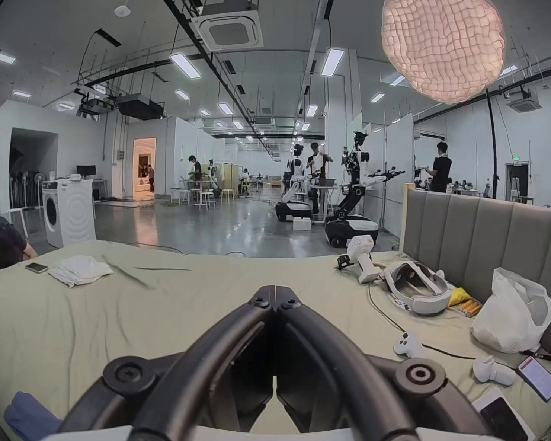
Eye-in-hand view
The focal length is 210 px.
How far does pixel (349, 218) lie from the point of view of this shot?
Roughly 2.75 m
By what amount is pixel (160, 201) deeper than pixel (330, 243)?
Roughly 3.29 m
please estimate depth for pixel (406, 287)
Roughly 0.68 m
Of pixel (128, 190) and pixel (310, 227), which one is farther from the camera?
Pixel (128, 190)
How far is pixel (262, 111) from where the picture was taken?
Roughly 7.11 m
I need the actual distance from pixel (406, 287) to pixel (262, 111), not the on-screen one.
Roughly 7.78 m
